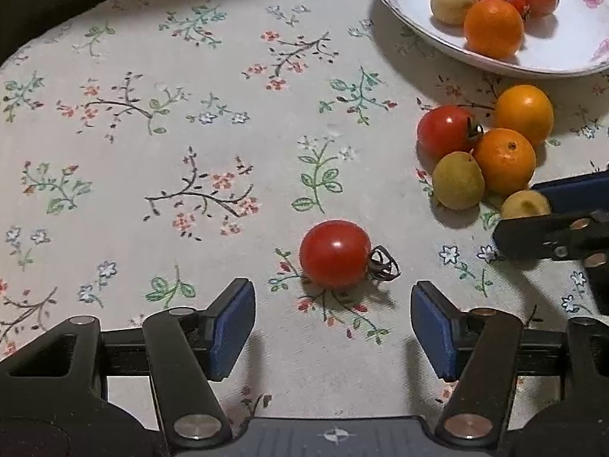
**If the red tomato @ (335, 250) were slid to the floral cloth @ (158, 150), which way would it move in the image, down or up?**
up

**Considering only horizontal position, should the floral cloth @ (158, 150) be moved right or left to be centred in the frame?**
right

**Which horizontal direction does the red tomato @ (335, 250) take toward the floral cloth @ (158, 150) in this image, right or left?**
left

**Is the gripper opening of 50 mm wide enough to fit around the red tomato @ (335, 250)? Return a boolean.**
true

